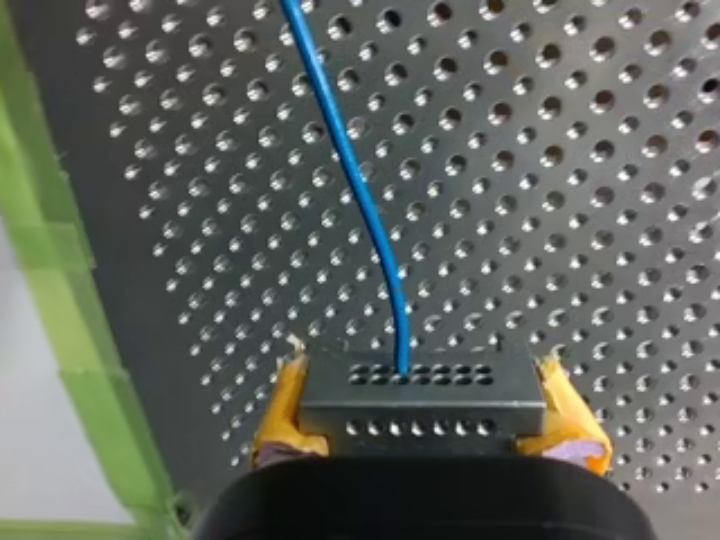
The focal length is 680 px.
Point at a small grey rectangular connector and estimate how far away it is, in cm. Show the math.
Position in the image: (457, 408)
Opposite edges: (302, 400), (543, 402)
Size in the image = sqrt((543 - 302)**2 + (402 - 400)**2) = 241 px
Physical size ~ 4.0 cm
Depth = focal length * physical size / size in the image = 680 * 4.0 / 241 = 11.3 cm
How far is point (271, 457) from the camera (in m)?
0.11
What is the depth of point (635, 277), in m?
0.31
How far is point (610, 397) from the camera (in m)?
0.34
